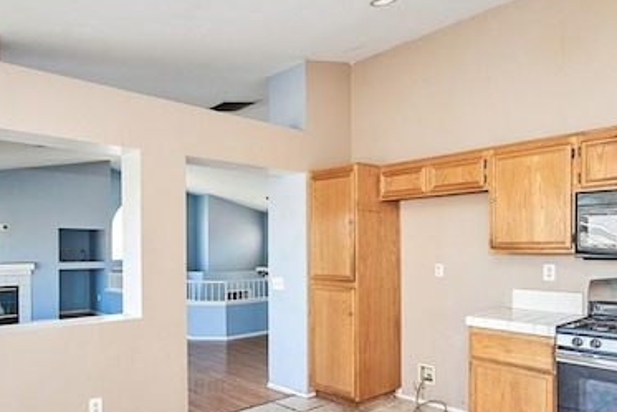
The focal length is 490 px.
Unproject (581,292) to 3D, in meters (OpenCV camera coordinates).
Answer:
(1.84, 0.59, 3.27)

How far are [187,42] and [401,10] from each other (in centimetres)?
154

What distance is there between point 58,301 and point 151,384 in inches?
251

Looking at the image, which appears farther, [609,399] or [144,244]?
[144,244]

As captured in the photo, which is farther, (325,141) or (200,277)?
(200,277)

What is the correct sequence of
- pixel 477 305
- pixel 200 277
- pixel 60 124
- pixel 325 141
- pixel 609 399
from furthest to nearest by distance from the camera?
pixel 200 277 > pixel 325 141 > pixel 477 305 > pixel 60 124 > pixel 609 399

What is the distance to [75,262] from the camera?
9.57 metres

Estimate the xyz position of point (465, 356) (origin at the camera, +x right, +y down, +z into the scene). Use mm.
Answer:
(1278, 1236, 3866)

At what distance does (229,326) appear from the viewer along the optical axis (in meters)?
7.56

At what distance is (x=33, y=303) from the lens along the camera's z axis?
8292mm

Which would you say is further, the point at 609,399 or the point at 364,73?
the point at 364,73

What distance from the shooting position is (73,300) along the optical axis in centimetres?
965

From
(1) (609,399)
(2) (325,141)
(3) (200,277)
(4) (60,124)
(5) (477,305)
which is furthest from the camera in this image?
(3) (200,277)

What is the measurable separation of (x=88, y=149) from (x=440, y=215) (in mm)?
2802

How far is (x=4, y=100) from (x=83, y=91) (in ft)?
1.56

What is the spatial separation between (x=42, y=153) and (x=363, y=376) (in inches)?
199

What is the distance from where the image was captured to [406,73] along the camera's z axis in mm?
4484

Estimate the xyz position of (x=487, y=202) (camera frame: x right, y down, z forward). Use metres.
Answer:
(1.39, -0.01, 3.83)

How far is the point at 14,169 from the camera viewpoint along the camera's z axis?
8.28m

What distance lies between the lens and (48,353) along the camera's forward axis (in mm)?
2942

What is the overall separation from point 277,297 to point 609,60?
3223mm

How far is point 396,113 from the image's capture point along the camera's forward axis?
4545 mm

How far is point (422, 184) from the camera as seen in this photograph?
13.0 feet
